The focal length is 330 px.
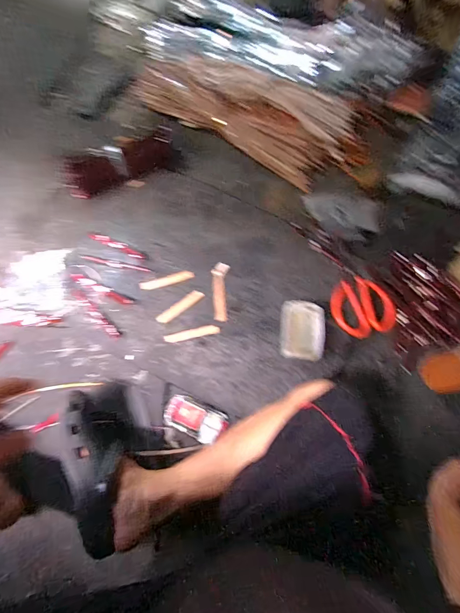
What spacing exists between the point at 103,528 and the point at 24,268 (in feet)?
1.719

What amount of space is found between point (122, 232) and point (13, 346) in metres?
0.315

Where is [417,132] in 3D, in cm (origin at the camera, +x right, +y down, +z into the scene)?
(45.9, -42.6, 81.8)

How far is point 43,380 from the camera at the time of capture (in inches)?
25.14

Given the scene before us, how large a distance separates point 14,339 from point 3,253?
0.214 m

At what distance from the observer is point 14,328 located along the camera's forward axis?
2.166 feet

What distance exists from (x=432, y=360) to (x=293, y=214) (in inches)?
16.57

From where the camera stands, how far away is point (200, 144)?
0.820 meters

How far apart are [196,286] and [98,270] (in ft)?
0.682

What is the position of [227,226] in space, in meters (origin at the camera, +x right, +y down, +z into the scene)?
(-0.005, -0.180, 0.752)

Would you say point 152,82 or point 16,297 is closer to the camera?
point 16,297

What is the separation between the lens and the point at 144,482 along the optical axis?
55.0cm

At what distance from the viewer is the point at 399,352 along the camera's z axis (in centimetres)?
67.7

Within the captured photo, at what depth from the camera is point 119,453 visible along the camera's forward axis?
1.859ft

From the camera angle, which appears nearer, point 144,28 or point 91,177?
point 91,177

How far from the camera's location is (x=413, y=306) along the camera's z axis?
2.267 feet

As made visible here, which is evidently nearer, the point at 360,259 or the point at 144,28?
the point at 360,259

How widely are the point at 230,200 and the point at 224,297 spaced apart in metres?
0.245

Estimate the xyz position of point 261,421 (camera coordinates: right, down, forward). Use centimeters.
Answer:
(5.4, 19.9, 57.8)

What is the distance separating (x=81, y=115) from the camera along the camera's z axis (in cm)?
87.8

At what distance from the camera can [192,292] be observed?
2.271ft

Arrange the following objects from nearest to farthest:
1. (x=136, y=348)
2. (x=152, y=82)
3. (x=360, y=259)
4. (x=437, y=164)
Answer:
(x=136, y=348) < (x=360, y=259) < (x=437, y=164) < (x=152, y=82)

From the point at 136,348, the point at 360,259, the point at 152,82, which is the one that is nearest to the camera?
the point at 136,348
